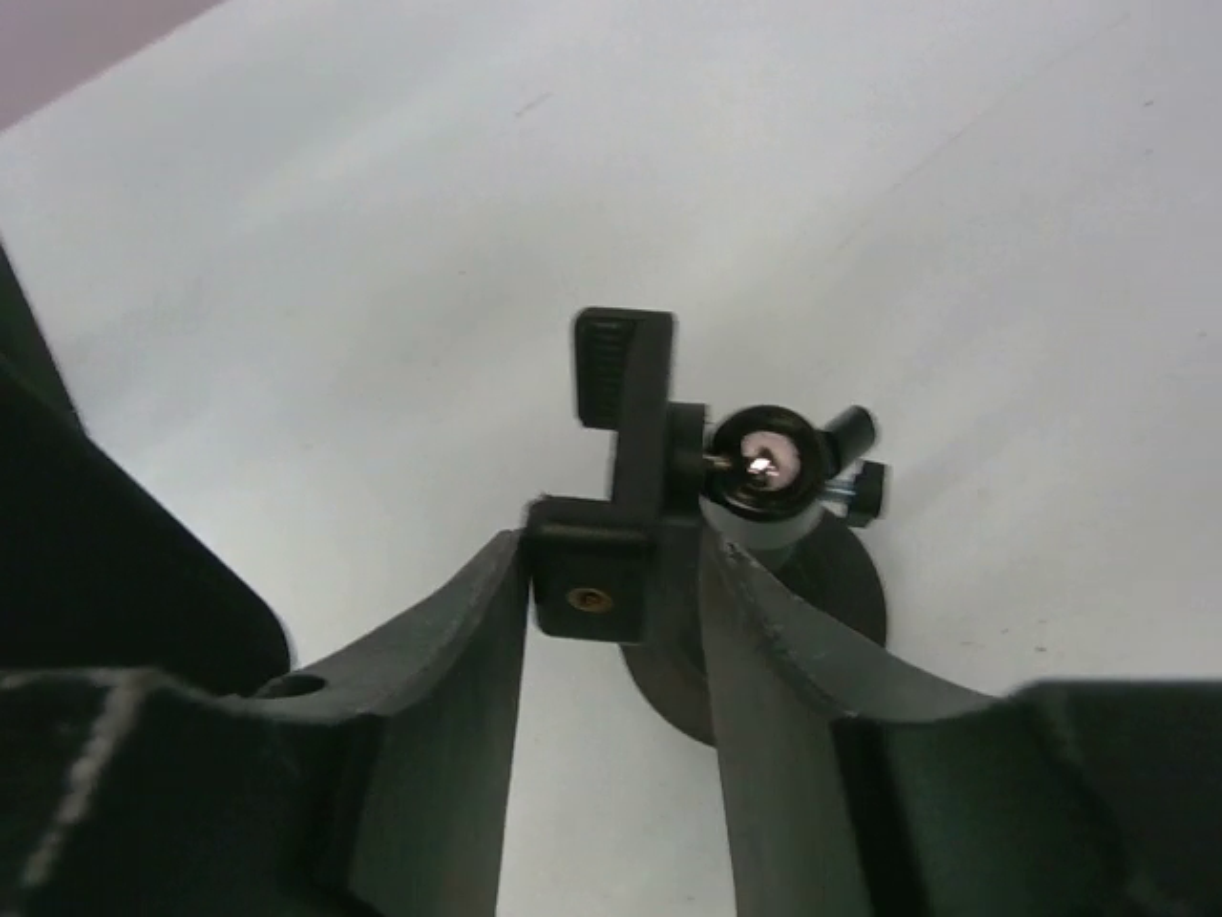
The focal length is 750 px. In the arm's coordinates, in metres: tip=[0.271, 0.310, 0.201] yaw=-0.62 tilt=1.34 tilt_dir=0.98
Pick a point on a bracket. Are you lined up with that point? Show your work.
Bracket: at (589, 598)
Where the gripper would land if lowered straight down: (613, 549)
Error right in the picture ≈ -0.005 m
Error up in the picture ≈ -0.010 m
Picture right, in the arm's axes = (cos(yaw), sin(yaw)) = (cos(-0.62), sin(-0.62)) = (0.814, -0.581)
Picture up, in the arm's axes = (-sin(yaw), cos(yaw)) = (0.581, 0.814)
Move = error right · picture right + error up · picture up = -0.005 · (0.814, -0.581) + (-0.010) · (0.581, 0.814) = (-0.010, -0.005) m
Goal = tip + move = (0.271, 0.310) + (-0.010, -0.005) = (0.261, 0.305) m
Distance to move = √((-0.010)² + (-0.005)²) = 0.011 m
Lined up (within 0.02 m)? 0.011 < 0.02, so yes
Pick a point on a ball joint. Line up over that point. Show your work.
Ball joint: at (764, 465)
Where the gripper would land if lowered straight down: (613, 549)
Error right in the picture ≈ 0.032 m
Error up in the picture ≈ 0.020 m
Picture right, in the arm's axes = (cos(yaw), sin(yaw)) = (cos(-0.62), sin(-0.62)) = (0.814, -0.581)
Picture up, in the arm's axes = (-sin(yaw), cos(yaw)) = (0.581, 0.814)
Move = error right · picture right + error up · picture up = 0.032 · (0.814, -0.581) + 0.020 · (0.581, 0.814) = (0.038, -0.002) m
Goal = tip + move = (0.271, 0.310) + (0.038, -0.002) = (0.309, 0.308) m
Distance to move = √(0.038² + (-0.002)²) = 0.038 m
Already lined up (within 0.02 m)? 0.038 ≥ 0.02, so no
